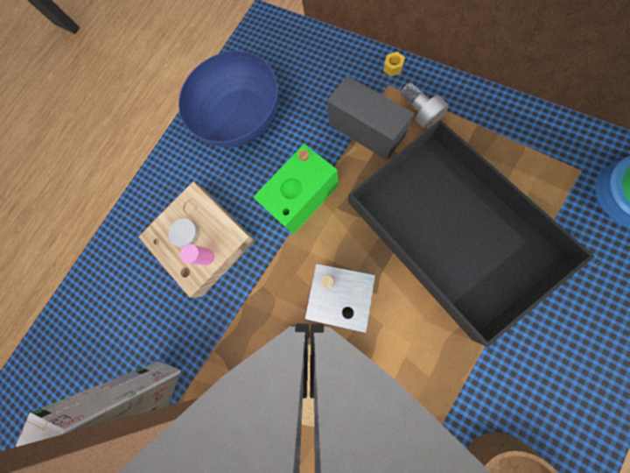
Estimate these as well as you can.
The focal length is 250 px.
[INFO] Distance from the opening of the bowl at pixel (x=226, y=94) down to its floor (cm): 4.1 centimetres
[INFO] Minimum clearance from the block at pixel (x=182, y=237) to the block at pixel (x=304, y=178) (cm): 4.2 centimetres
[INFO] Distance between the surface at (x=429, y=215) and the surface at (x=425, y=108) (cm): 13.9 centimetres
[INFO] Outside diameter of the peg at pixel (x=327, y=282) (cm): 1.2 centimetres
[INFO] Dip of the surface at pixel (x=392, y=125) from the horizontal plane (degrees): 0 degrees
